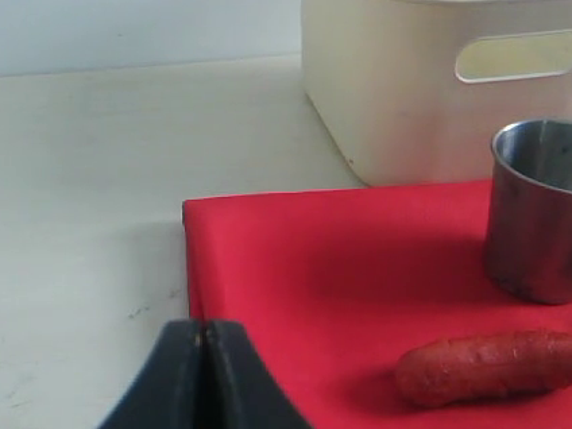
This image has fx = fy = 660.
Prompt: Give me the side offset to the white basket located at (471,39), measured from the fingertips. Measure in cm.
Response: 16.5 cm right.

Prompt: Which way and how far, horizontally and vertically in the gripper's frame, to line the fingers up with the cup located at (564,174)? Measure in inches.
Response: 8.1 in right, 2.1 in down.

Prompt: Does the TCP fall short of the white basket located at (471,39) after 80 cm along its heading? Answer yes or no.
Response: No.

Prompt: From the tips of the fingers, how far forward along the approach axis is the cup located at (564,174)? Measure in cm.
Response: About 26.1 cm.

